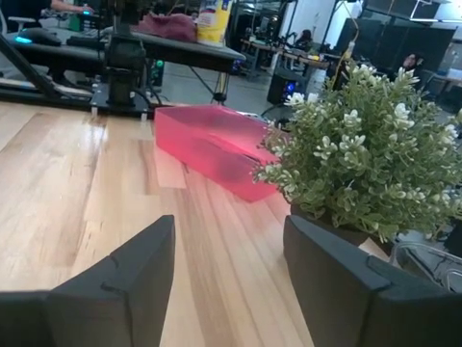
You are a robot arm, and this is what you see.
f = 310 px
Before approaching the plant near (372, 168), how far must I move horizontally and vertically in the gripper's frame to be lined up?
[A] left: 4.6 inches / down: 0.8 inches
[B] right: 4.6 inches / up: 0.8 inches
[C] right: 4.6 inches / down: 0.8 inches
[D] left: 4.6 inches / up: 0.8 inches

C

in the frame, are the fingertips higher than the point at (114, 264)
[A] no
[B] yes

B

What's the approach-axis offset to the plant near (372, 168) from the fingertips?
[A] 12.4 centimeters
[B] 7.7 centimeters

A

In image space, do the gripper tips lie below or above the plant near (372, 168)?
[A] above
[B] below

B

